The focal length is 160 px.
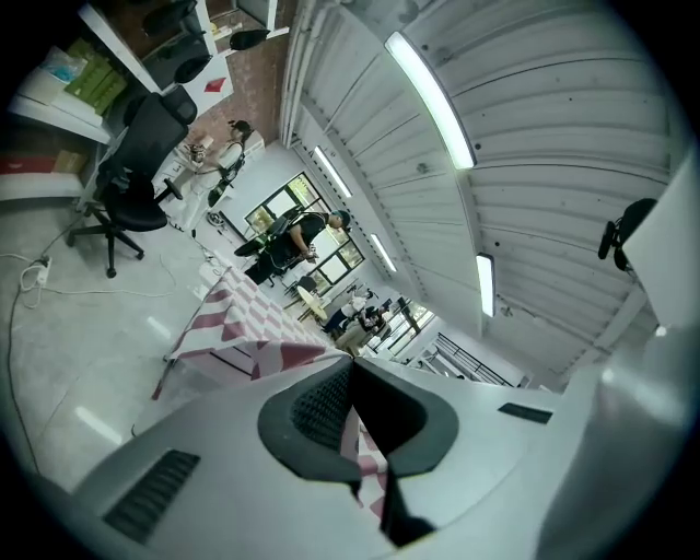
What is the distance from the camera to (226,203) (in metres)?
4.261

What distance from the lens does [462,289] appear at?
134.80 inches

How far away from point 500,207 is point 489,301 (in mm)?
1475

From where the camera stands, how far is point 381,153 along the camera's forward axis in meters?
2.498

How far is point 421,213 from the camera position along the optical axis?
9.505 ft

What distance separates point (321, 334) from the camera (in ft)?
15.816

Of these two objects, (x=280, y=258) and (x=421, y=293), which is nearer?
(x=280, y=258)

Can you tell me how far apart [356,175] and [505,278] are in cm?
350.5

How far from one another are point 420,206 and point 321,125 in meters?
2.623

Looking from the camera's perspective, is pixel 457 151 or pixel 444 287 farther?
pixel 444 287

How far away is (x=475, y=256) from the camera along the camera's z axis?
2.140 m

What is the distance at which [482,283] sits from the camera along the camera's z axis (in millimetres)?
2136

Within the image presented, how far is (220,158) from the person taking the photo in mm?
1591

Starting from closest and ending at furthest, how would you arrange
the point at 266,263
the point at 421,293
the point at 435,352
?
the point at 266,263, the point at 435,352, the point at 421,293

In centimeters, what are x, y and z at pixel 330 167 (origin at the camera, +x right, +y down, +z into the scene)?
(-44.7, -253.4, 337.2)

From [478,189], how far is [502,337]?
11.853 feet

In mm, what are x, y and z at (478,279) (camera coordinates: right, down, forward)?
(2440, 2, 2740)
